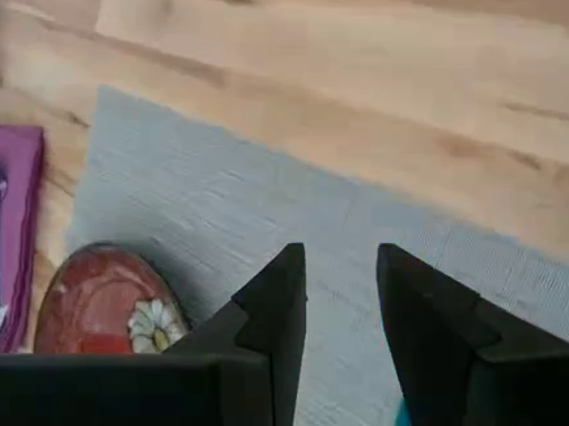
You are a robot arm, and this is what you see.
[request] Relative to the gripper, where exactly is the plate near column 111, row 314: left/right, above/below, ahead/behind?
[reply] 16.3 cm left, then 14.9 cm down, then 17.9 cm forward
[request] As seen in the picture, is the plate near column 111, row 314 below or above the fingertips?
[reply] below
